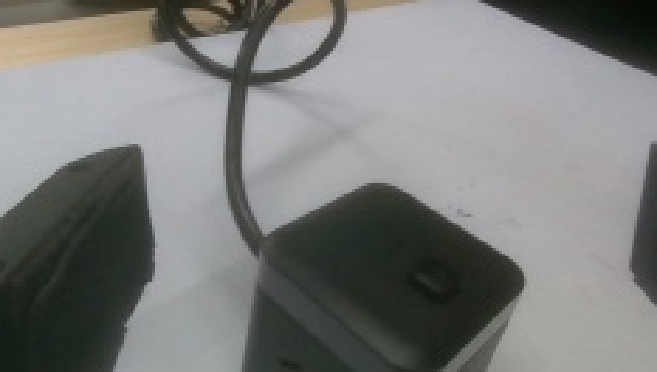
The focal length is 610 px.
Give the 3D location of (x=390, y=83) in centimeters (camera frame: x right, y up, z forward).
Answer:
(4.1, 6.9, 40.2)

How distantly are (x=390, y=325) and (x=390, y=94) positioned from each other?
10.10 inches

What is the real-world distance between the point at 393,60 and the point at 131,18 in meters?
0.203

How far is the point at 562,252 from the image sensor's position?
0.938 ft

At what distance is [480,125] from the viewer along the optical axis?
0.378 m

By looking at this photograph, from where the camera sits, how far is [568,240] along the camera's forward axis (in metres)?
0.295

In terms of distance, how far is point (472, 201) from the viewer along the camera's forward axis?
0.307 meters

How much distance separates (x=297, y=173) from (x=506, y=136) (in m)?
0.145

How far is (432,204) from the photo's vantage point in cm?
29.9

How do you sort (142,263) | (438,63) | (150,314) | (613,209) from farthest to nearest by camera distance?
(438,63) > (613,209) > (150,314) > (142,263)

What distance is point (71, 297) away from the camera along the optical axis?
0.241 feet

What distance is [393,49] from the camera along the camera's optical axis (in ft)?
1.483

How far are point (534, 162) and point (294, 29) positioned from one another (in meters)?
0.202

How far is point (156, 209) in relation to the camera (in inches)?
10.13

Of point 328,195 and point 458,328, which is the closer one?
point 458,328

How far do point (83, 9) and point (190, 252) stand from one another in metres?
1.430

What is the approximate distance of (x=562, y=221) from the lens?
308 millimetres

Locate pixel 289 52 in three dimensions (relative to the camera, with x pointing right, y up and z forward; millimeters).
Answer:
(-27, 92, 415)

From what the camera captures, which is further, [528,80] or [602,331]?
[528,80]

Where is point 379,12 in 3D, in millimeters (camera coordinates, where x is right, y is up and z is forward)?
(44, 148, 513)

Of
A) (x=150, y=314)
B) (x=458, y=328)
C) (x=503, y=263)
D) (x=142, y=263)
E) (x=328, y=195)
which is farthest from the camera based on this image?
(x=328, y=195)

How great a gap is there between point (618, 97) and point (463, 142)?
0.590 ft

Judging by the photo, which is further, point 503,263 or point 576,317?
point 576,317
